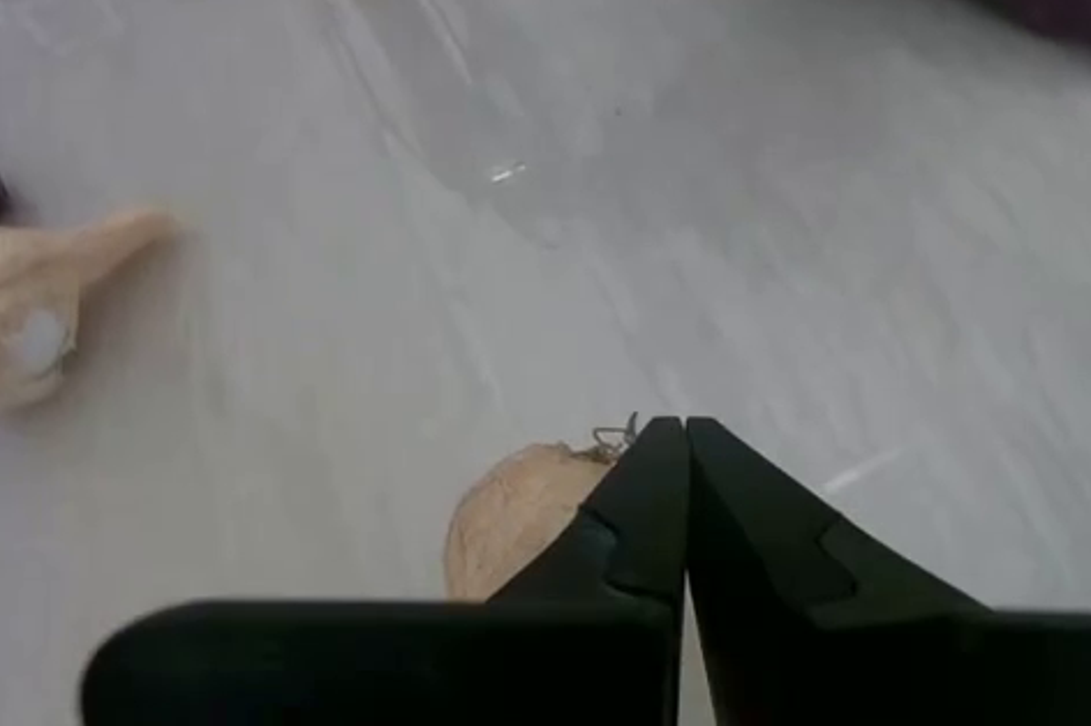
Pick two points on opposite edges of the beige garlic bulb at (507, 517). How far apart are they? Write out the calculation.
Real span ≈ 3.3 cm
Opposite edges: (444, 582), (576, 449)
Span in the image = √((576 - 444)² + (582 - 449)²) = 187 px
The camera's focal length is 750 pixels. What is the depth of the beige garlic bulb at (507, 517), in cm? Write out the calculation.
Depth = focal length × real span / span in the image = 750 × 3.3 / 187 = 13.2 cm
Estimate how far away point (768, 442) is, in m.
0.171
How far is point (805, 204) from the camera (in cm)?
20.3
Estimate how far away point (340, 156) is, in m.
0.228
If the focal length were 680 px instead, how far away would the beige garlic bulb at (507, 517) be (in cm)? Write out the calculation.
Depth = focal length × real span / span in the image = 680 × 3.3 / 187 = 12.0 cm
